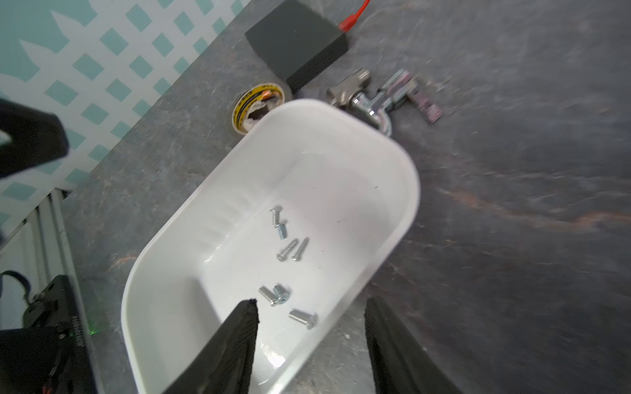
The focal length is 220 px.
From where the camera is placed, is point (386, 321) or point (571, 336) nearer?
point (386, 321)

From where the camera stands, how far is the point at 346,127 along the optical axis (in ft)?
0.703

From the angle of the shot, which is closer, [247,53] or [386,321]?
[386,321]

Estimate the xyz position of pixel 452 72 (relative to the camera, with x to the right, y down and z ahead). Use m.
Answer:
(0.164, -0.127, 0.255)

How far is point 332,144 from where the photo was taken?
252 millimetres

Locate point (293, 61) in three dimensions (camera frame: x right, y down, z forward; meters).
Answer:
(-0.023, -0.171, 0.313)

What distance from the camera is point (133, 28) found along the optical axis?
0.392 m

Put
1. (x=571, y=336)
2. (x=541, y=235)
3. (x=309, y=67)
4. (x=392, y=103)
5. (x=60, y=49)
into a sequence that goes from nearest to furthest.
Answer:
(x=571, y=336) < (x=541, y=235) < (x=392, y=103) < (x=309, y=67) < (x=60, y=49)

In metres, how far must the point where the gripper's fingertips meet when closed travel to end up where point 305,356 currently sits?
0.067

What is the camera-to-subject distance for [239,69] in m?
0.395

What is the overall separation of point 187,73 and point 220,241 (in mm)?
368

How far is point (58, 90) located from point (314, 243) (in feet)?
1.592

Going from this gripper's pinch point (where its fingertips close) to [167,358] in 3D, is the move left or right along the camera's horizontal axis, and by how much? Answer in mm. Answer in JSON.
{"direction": "left", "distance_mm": 117}

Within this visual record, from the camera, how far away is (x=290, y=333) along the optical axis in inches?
7.76

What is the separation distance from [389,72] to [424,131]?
0.098m

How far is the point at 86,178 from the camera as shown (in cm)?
40.9

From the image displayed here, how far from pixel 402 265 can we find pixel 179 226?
0.212 metres

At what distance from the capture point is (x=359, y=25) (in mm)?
337

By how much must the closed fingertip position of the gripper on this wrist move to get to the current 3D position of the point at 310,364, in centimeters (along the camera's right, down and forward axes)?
(-0.1, 8.5, 9.0)

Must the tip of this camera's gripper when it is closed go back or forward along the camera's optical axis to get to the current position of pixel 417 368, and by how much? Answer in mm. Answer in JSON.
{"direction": "back", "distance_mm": 40}

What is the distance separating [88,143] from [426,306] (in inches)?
23.43

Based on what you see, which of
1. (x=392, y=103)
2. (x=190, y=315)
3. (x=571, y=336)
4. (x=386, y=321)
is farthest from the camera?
(x=392, y=103)

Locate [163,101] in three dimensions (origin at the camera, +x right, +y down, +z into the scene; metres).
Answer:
(-0.288, -0.163, 0.433)

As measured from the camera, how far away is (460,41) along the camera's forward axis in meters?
0.268

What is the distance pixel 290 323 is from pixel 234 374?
146 millimetres

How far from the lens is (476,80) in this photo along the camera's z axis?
0.792 feet

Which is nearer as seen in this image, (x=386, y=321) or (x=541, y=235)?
(x=386, y=321)
